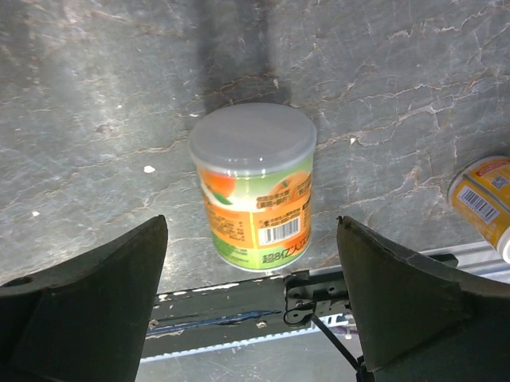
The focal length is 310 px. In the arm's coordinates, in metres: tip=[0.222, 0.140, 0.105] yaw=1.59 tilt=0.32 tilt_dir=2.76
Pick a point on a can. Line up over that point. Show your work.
Can: pixel (252, 150)
Where the gripper would land: (246, 201)
Error right in the picture ~ 0.004 m
Error up in the picture ~ 0.026 m
Picture right, in the arm's axes = (cos(yaw), sin(yaw)) = (cos(1.59), sin(1.59)) = (-0.019, 1.000)
Picture up, in the arm's axes = (-sin(yaw), cos(yaw)) = (-1.000, -0.019)
Move = error right * picture right + error up * picture up = 0.004 * (-0.019, 1.000) + 0.026 * (-1.000, -0.019) = (-0.026, 0.004) m
Goal = tip + move = (0.222, 0.140) + (-0.026, 0.004) = (0.196, 0.144) m
Length of the move = sqrt((-0.026)**2 + 0.004**2) = 0.026 m
Lined up to begin with (within 0.02 m)? 0.026 >= 0.02, so no
